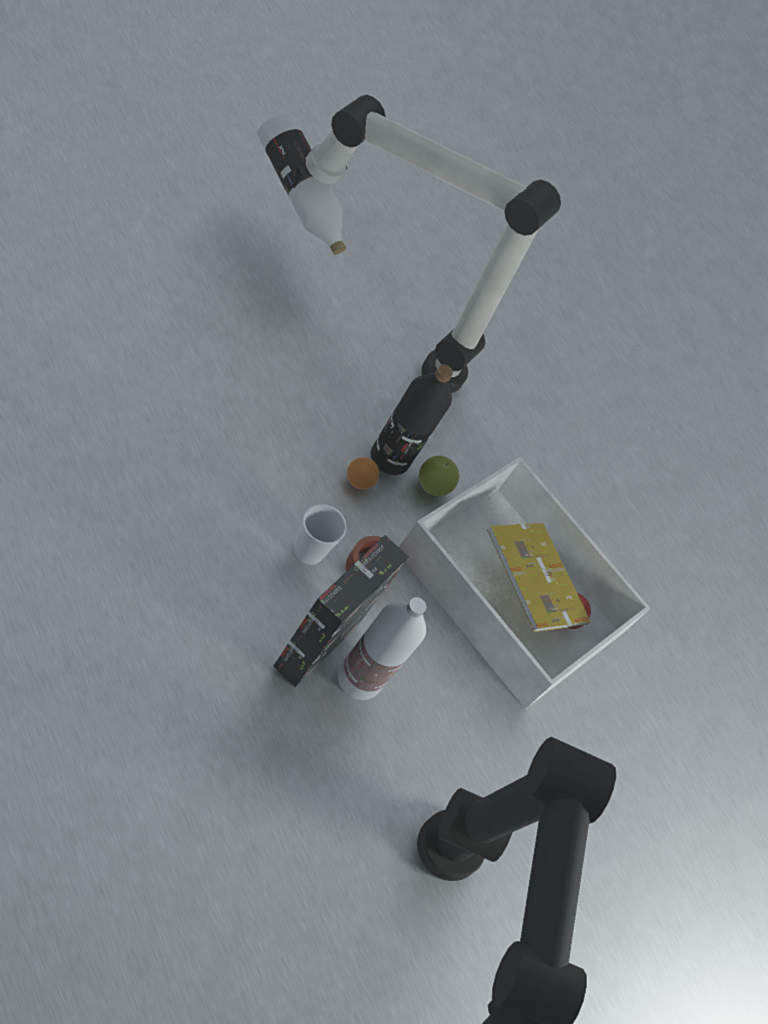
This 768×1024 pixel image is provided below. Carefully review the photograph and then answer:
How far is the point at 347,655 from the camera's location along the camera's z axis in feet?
8.419

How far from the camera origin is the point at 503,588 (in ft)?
9.209

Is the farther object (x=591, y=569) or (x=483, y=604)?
(x=591, y=569)

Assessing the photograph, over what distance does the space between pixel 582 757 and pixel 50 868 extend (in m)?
0.883

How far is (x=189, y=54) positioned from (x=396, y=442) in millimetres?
1160

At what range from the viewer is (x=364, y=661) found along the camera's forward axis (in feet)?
8.120

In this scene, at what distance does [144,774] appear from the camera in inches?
93.47

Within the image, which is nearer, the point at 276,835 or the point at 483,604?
the point at 276,835

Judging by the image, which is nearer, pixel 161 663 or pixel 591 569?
pixel 161 663

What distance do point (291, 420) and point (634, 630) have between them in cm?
82.3

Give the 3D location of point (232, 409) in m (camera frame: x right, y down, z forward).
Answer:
(-0.304, -0.206, 2.808)

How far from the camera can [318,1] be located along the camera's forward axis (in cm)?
351.2

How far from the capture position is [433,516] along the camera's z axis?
270.1cm

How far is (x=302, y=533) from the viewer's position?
102.95 inches

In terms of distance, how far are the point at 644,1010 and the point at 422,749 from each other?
59.8 centimetres

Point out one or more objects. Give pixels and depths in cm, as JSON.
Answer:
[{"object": "box", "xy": [340, 610], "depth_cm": 232.9}, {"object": "book", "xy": [538, 576], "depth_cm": 271.5}]

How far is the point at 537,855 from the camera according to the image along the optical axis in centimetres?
197.8

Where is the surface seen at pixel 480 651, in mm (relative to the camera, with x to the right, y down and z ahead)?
(187, 271, 2712)
